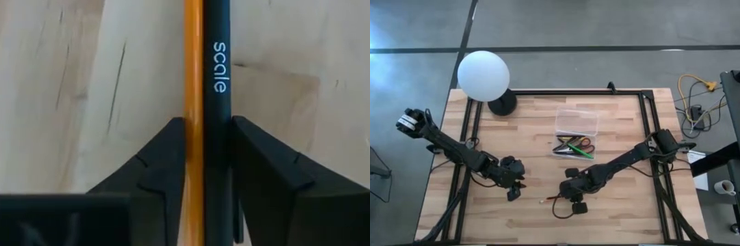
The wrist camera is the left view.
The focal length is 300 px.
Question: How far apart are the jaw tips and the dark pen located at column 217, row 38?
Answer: 3.5 centimetres.

